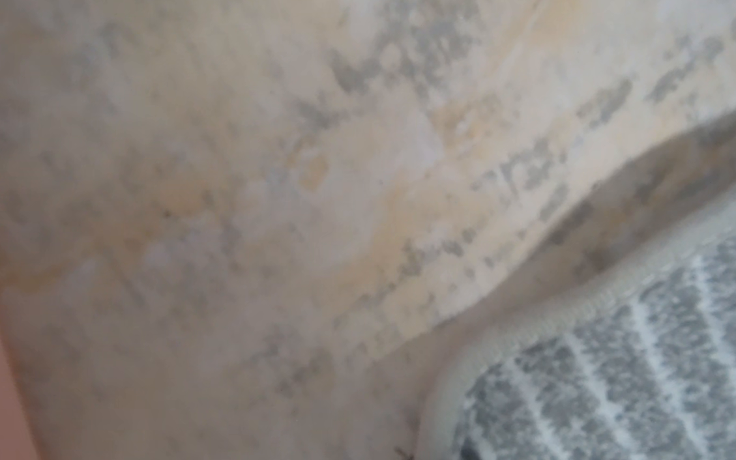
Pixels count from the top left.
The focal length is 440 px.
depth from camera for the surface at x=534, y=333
around 8.0 centimetres
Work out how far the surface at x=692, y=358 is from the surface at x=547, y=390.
around 2.9 centimetres
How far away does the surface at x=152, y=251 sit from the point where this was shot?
around 8.3 centimetres
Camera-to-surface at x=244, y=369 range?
around 8.7 centimetres
